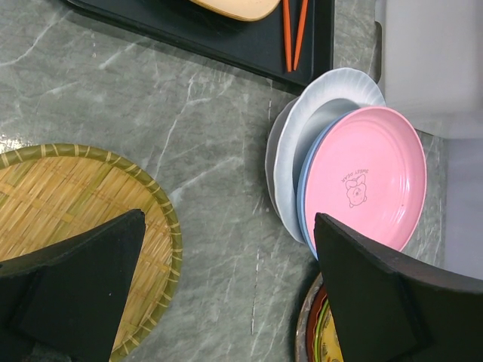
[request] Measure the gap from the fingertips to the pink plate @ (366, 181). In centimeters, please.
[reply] 27.1 cm
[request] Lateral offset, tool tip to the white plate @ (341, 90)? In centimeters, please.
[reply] 11.4 cm right
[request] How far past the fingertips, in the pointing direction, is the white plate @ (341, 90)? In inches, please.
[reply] 8.0 in
